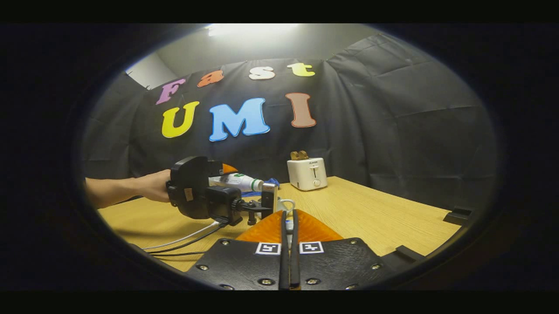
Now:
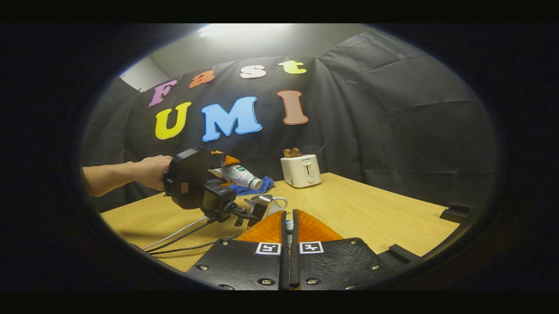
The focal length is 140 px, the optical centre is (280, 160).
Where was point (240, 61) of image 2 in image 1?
[249, 62]
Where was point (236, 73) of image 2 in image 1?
[244, 74]
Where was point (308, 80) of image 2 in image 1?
[317, 83]
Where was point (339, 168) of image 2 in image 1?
[345, 171]
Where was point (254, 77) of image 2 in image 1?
[263, 78]
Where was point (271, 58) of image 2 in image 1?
[280, 59]
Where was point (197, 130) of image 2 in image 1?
[204, 129]
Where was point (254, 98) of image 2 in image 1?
[262, 100]
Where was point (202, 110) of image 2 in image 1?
[210, 109]
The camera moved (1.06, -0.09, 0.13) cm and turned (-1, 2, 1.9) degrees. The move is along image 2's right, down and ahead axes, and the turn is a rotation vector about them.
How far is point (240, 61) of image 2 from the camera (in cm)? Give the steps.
Match in image 1: (249, 62)
Lens distortion: too large to triangulate
Estimated depth ≈ 89.4 cm
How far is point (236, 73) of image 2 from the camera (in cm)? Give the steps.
Match in image 1: (244, 74)
Lens distortion: too large to triangulate
Estimated depth ≈ 85.7 cm
